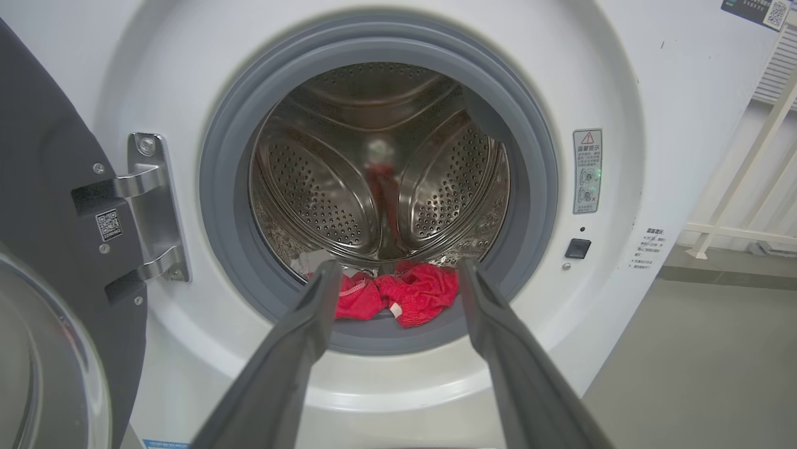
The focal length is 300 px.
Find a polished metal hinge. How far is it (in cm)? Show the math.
Pixel: (142, 186)
Endpoints: (133, 133), (160, 275)
Apparent span = sqrt((160 - 133)**2 + (275 - 133)**2) = 145 px
True span ~ 11.9 cm
Depth = focal length * true span / apparent span = 300 * 11.9 / 145 = 24.6 cm
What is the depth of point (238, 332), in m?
0.322
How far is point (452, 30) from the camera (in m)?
0.215
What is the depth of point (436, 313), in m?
0.360
